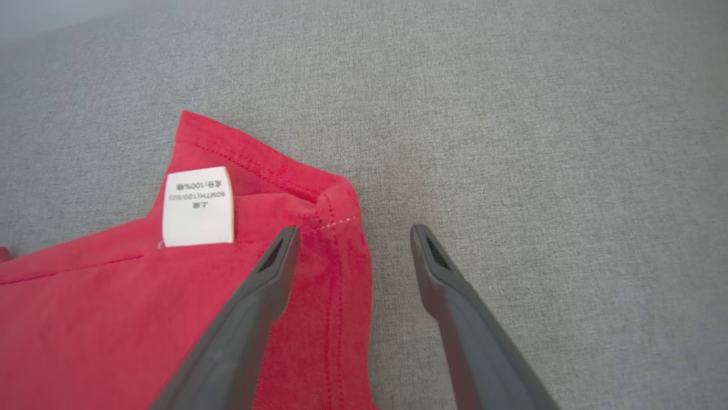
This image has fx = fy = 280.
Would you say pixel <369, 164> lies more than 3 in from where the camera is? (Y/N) Y.
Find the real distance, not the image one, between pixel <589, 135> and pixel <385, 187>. Around 4.5 in.
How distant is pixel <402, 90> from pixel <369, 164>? Around 2.0 in.
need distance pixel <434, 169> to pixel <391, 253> Around 2.0 in.
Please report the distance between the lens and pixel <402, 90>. Around 6.3 in.
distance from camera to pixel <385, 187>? Around 5.7 in.
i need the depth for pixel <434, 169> Around 5.7 in.
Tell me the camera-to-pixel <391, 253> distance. Around 5.4 in.
